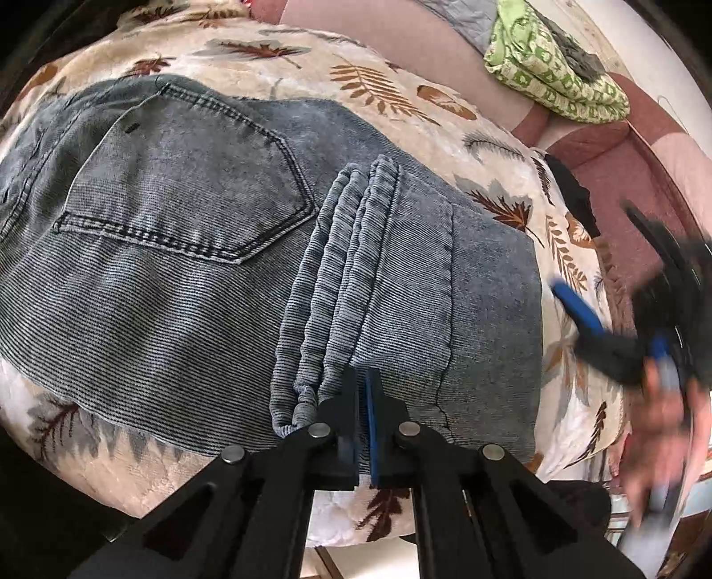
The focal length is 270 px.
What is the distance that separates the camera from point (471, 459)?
0.066 m

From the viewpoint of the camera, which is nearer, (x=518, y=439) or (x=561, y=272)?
(x=518, y=439)

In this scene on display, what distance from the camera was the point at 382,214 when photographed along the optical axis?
0.146 meters

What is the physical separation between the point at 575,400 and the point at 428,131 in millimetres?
360

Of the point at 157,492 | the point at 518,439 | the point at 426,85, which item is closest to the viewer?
the point at 157,492

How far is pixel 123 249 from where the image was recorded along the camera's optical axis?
0.251 feet

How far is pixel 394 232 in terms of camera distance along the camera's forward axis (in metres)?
0.145

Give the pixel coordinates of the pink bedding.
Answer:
[614,161]

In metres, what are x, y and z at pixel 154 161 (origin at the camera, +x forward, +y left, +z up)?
(0.089, 0.093, 0.067)

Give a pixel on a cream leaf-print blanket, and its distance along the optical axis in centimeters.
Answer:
(378, 85), 28.0 centimeters

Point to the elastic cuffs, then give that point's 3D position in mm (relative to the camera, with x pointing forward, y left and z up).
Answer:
(338,276), at (125, 7, 13)

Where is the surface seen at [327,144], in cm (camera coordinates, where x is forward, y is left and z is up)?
(15.3, 1.7, 10.3)

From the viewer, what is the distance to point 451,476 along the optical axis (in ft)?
0.189

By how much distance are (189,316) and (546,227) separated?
0.436 m

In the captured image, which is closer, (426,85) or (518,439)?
(518,439)

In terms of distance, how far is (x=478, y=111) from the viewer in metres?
0.455

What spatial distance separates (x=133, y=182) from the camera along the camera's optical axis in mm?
82

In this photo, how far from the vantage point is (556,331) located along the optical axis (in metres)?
0.242

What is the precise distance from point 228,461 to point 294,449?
1.9 centimetres

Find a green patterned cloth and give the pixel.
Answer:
(552, 80)

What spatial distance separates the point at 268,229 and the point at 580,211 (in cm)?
68.5
